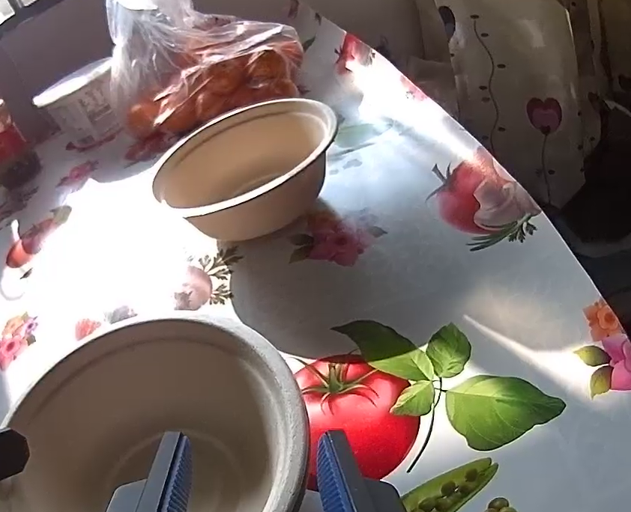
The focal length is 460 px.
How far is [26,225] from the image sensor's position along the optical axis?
0.422m

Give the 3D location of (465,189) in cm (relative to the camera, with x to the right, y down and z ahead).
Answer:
(9.5, -4.3, 27.9)

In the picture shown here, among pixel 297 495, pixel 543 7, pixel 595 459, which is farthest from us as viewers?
pixel 543 7

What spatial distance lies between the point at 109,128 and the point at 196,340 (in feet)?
1.478

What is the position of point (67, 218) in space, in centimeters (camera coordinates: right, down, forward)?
(-23.7, -4.3, 40.0)

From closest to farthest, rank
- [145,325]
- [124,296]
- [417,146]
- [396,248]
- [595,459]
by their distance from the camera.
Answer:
[595,459], [145,325], [396,248], [124,296], [417,146]

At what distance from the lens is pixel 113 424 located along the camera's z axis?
18.9 centimetres

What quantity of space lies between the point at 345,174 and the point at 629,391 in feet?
0.758

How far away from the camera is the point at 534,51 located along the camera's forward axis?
1.396 feet

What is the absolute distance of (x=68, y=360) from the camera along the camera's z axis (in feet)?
0.595

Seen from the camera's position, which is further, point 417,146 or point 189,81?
point 189,81

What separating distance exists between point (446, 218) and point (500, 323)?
0.083 m

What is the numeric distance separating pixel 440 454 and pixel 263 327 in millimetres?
114

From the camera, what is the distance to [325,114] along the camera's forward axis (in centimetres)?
28.4

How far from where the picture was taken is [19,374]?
0.258 metres

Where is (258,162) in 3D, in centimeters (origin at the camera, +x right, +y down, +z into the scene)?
(-4.1, -7.0, 33.7)

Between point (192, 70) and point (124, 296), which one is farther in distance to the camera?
point (192, 70)

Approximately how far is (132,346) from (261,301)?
83 millimetres

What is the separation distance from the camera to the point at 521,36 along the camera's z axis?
1.399 feet

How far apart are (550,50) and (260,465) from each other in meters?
0.481

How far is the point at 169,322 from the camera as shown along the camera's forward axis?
0.189 meters

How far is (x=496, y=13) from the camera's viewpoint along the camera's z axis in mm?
429

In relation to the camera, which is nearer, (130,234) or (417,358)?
(417,358)
